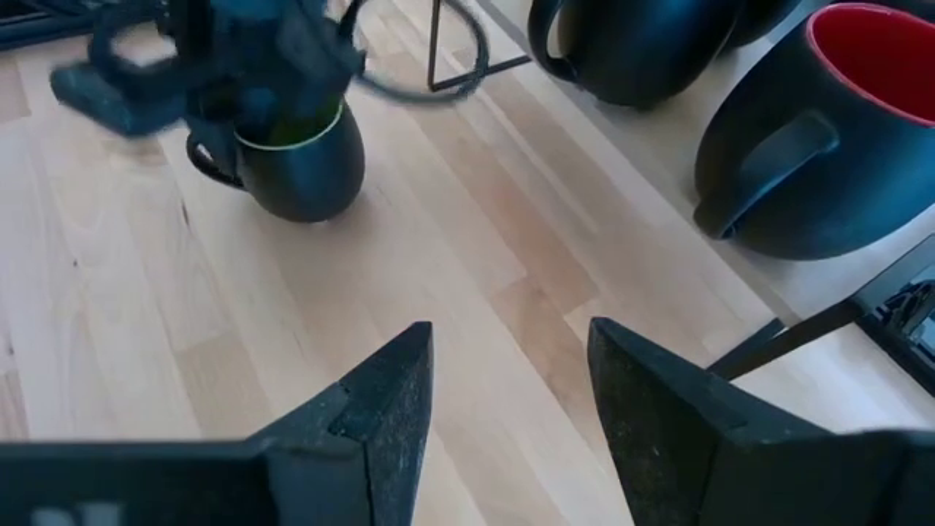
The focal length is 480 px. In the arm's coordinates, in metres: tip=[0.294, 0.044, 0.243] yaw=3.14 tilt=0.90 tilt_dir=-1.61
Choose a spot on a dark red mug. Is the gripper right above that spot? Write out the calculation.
Dark red mug: pixel (815, 161)
Where the gripper would land: (462, 478)
Offset right in the picture ≈ 0.139 m
Offset up in the picture ≈ 0.099 m
Picture right, in the arm's axes = (cos(yaw), sin(yaw)) = (cos(3.14), sin(3.14)) = (-1.000, 0.002)
Picture up, in the arm's axes = (-sin(yaw), cos(yaw)) = (-0.002, -1.000)
Move = offset right × picture right + offset up × picture up = 0.139 × (-1.000, 0.002) + 0.099 × (-0.002, -1.000) = (-0.139, -0.099) m
Goal = tip + move = (0.294, 0.044) + (-0.139, -0.099) = (0.155, -0.055) m
Distance to move = √((-0.139)² + (-0.099)²) = 0.171 m
Lined up (within 0.02 m)? 0.171 ≥ 0.02, so no
